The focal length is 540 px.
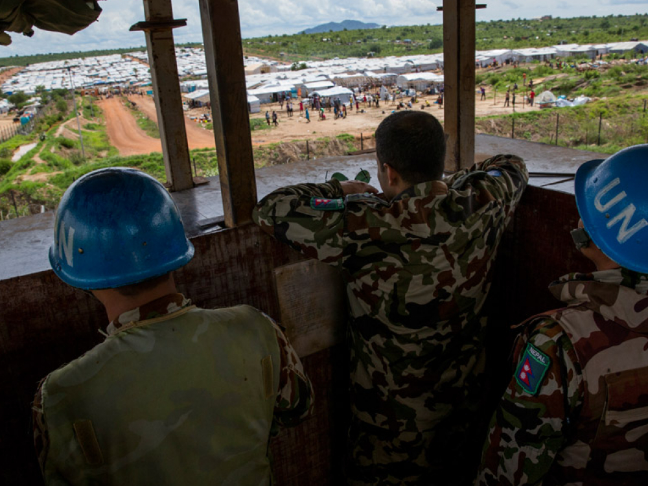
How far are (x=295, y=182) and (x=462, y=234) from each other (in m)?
1.64

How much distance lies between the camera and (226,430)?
1.52m

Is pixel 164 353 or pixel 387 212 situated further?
pixel 387 212

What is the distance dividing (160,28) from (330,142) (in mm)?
26244

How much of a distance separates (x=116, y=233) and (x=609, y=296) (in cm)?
149

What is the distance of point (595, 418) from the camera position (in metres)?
1.65

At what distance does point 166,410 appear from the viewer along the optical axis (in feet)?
4.67

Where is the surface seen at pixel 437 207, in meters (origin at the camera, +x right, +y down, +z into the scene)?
(0.46, -0.15, 2.18)

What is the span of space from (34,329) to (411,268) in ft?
5.25

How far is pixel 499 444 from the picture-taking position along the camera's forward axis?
1.83 m

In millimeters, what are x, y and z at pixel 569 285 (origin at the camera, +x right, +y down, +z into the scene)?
(805, 139, 1744)

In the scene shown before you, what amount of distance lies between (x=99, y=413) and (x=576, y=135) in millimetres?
31316

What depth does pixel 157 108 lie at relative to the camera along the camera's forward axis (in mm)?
3986

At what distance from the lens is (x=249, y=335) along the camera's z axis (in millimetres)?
1574

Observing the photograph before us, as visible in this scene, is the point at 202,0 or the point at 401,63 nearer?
the point at 202,0

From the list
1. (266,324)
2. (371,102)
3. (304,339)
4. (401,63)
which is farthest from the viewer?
(401,63)

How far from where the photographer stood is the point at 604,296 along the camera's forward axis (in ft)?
5.43

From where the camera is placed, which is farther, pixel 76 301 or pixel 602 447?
pixel 76 301

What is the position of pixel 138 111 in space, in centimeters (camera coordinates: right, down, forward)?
(-1754, -1248, 5133)

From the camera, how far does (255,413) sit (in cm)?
158

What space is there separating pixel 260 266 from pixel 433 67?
2379 inches

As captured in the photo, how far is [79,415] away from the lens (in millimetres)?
1363

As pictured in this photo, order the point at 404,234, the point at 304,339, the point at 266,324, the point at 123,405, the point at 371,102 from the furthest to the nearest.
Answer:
the point at 371,102 → the point at 304,339 → the point at 404,234 → the point at 266,324 → the point at 123,405
